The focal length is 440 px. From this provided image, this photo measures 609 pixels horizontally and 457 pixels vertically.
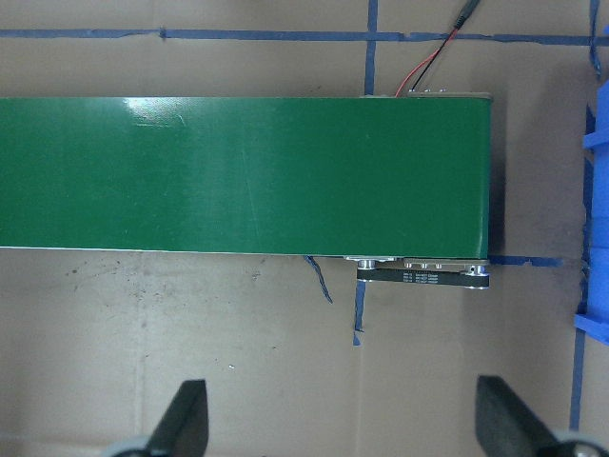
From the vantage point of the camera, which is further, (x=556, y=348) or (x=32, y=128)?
(x=556, y=348)

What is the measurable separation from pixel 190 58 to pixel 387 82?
0.723 ft

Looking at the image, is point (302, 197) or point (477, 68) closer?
point (302, 197)

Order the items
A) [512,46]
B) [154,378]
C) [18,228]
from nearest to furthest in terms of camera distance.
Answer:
[18,228]
[512,46]
[154,378]

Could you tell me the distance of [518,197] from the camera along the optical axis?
0.476m

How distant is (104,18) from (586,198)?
0.567 m

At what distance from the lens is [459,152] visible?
408mm

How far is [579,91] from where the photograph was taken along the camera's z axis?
0.468 meters

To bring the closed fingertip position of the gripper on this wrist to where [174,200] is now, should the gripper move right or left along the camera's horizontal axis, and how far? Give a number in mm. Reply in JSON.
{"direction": "left", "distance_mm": 139}

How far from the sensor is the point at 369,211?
41.4 centimetres

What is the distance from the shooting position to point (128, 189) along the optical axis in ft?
1.413

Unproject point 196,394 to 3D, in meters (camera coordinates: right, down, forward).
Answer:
(-0.033, 0.050, 0.134)

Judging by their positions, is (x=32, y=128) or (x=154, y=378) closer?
(x=32, y=128)

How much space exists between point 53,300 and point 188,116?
0.911ft

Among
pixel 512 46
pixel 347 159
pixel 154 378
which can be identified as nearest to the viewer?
pixel 347 159

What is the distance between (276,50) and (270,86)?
3.9cm

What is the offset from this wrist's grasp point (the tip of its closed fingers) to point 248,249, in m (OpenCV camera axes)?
(-0.066, -0.039, 0.262)

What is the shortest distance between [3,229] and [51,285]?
0.093 m

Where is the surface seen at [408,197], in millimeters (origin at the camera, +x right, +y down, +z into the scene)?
(96, -30, 412)

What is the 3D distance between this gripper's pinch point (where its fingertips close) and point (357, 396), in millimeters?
363

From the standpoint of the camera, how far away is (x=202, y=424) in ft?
0.460

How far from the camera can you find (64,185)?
0.436 m

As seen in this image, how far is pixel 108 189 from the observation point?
0.432 metres

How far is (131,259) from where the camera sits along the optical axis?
1.660 feet

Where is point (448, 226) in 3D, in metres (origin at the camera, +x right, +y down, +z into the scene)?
(0.133, -0.004, 0.410)

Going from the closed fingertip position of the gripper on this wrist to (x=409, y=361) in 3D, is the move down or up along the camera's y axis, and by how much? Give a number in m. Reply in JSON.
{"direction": "down", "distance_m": 0.088}

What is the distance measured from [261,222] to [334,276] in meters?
0.119
